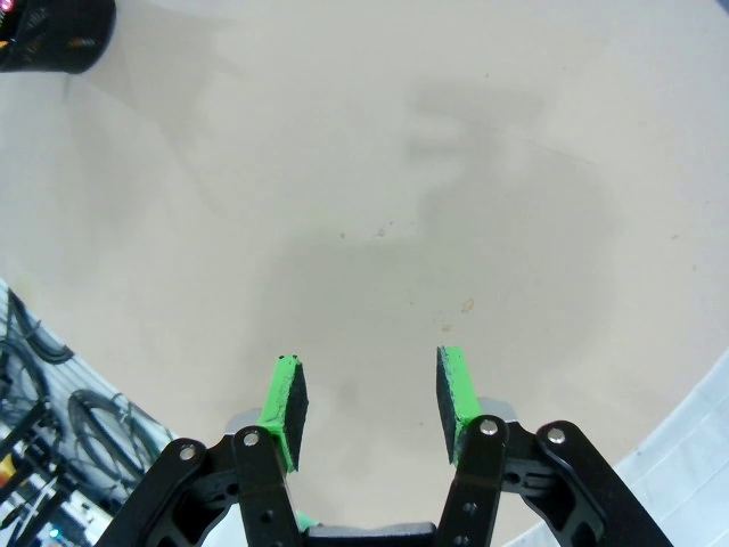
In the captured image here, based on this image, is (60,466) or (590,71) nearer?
(590,71)

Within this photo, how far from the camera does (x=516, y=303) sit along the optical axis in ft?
0.93

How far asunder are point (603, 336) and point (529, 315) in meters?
0.07

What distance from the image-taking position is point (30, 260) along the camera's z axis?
333mm

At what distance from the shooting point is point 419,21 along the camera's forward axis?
22.5 centimetres

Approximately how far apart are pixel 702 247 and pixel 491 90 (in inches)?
8.09

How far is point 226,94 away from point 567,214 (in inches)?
9.84

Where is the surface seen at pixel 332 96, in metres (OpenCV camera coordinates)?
(-0.022, -0.121, 0.250)

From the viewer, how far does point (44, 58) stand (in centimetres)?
20.2

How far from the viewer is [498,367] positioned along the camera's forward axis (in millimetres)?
303

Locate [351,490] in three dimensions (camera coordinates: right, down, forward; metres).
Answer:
(-0.014, 0.207, 0.374)

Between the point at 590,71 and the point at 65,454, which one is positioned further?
the point at 65,454

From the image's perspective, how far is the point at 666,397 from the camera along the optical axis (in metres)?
0.29

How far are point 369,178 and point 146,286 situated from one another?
21.1 cm

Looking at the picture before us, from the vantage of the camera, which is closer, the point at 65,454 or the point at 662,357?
the point at 662,357

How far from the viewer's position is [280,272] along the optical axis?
0.30 meters

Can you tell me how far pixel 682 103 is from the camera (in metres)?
0.21

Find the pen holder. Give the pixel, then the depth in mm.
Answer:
(56, 33), 192 mm
